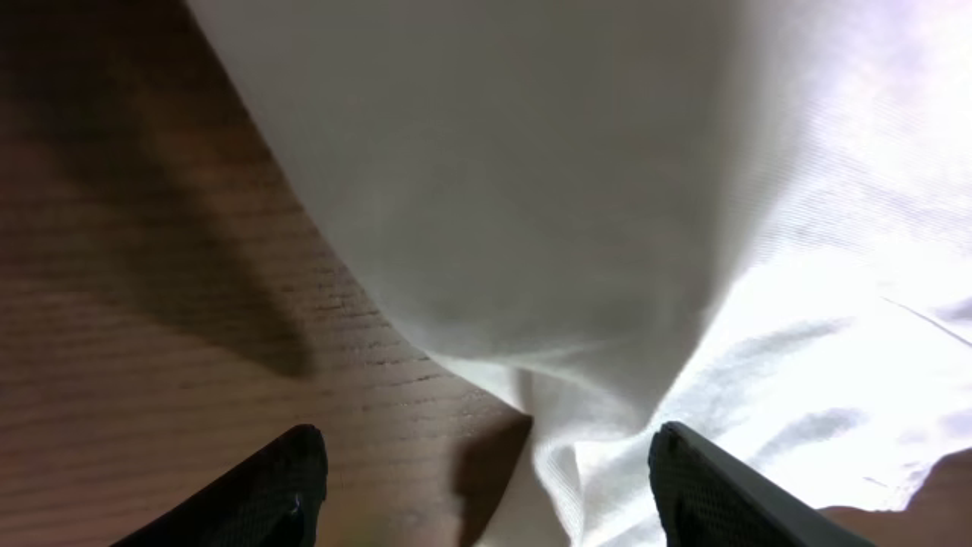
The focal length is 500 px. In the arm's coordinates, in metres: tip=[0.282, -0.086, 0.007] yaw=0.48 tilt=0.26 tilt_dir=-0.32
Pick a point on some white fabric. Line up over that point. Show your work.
White fabric: pixel (632, 190)
Where the gripper would land: (471, 381)
Error right in the picture ≈ 0.028 m
Error up in the picture ≈ 0.044 m
Picture right, in the arm's axes = (cos(yaw), sin(yaw)) = (cos(0.48), sin(0.48)) = (0.887, 0.462)
Picture up, in the arm's axes = (-sin(yaw), cos(yaw)) = (-0.462, 0.887)
Move = error right * picture right + error up * picture up = 0.028 * (0.887, 0.462) + 0.044 * (-0.462, 0.887) = (0.005, 0.052) m
Target = tip + move = (0.282, -0.086) + (0.005, 0.052) = (0.287, -0.034) m
Distance to move = sqrt(0.005^2 + 0.052^2) = 0.052 m
Lined up before the move (within 0.02 m)? 0.052 >= 0.02, so no
